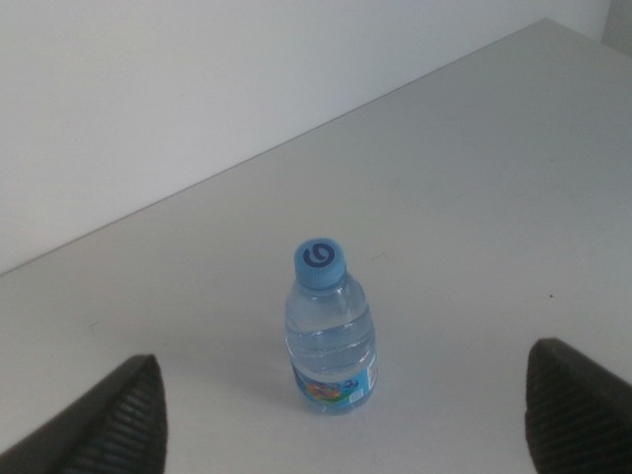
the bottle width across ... 2.4 inches
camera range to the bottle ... 15.5 inches
